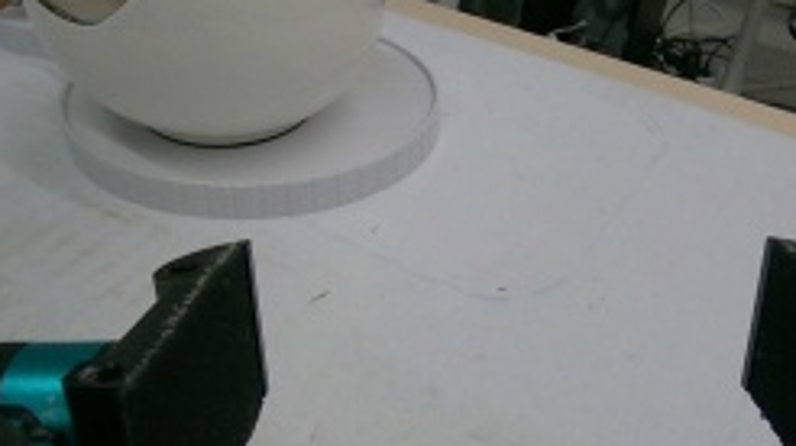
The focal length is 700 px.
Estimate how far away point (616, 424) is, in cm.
20.9
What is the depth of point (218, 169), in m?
0.272
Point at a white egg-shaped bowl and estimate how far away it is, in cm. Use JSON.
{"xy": [215, 53], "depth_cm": 23.2}
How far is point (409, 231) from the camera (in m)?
0.273
